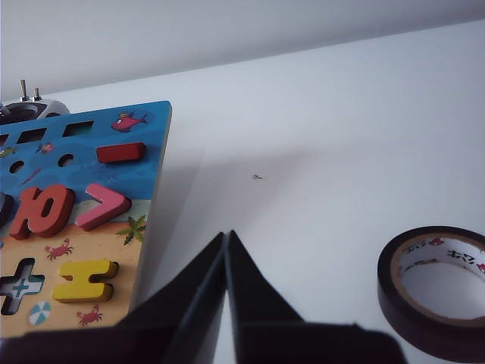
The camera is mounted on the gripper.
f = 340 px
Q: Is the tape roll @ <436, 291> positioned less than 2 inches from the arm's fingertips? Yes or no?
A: No.
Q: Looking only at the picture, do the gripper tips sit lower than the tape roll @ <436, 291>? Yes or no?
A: No.
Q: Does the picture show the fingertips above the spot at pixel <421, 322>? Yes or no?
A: Yes.
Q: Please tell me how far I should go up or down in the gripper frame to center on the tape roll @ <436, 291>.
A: Down by 1.7 inches.
